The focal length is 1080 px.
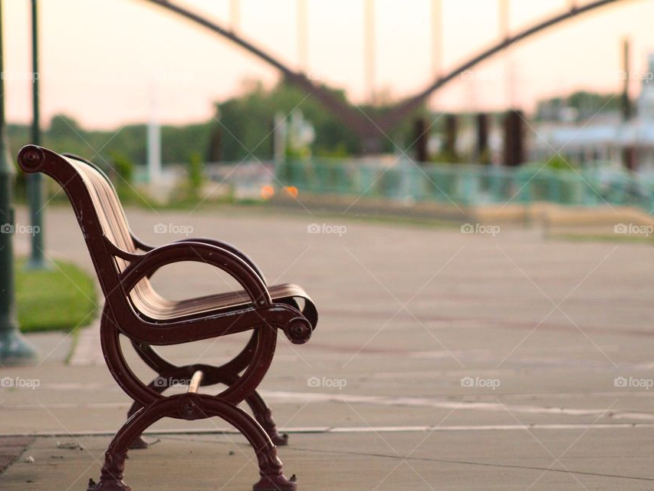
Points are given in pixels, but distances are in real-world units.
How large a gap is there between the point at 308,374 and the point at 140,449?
86.3 inches

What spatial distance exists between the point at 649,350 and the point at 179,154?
63858 mm

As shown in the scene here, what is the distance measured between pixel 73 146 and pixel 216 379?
131 ft

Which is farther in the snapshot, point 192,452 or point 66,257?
point 66,257

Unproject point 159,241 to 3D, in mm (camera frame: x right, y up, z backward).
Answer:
(-3066, 77, -19803)

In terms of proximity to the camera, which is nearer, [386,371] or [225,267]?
[225,267]

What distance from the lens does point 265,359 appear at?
406 cm

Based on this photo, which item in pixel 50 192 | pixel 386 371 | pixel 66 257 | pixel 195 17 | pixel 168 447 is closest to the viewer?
pixel 168 447

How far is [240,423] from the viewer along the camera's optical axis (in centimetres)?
409

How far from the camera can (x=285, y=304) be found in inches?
162

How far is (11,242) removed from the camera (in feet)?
23.7

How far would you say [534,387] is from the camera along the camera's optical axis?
6295mm

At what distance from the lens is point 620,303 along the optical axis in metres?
10.7

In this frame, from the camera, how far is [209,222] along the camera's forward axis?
28117 mm

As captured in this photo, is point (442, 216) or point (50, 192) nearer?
point (442, 216)

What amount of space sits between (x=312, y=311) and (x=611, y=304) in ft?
21.5

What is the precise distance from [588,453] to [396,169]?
92.3ft

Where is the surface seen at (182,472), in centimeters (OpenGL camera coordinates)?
(-59, -93, -442)

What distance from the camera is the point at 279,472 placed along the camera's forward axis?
159 inches

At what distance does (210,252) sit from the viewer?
4014 mm

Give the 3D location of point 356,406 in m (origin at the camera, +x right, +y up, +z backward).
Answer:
(0.16, -0.86, -5.78)

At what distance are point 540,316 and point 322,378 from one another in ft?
12.0

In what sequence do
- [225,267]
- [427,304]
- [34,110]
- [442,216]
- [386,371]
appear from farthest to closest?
[442,216]
[34,110]
[427,304]
[386,371]
[225,267]
